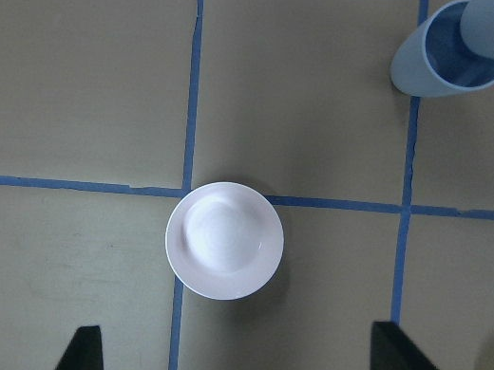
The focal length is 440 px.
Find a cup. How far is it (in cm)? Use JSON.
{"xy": [419, 74], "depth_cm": 40.4}
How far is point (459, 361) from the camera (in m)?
0.483
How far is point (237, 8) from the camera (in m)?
0.485
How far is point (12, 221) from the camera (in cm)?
50.0
